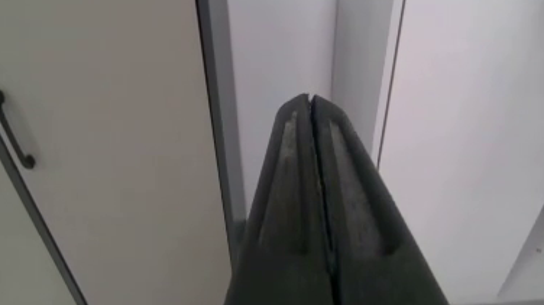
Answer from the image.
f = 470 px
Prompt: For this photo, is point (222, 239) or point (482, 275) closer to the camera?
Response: Point (222, 239).

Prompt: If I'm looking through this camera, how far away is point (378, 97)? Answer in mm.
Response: 504 millimeters.

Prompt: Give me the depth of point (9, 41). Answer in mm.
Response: 438 millimeters.

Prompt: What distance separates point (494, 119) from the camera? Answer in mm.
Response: 527 millimeters.

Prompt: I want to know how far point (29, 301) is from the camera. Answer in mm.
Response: 747 millimeters.

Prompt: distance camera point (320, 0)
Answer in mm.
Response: 706 millimeters.

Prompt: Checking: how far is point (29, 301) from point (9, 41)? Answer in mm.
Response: 473 millimeters.

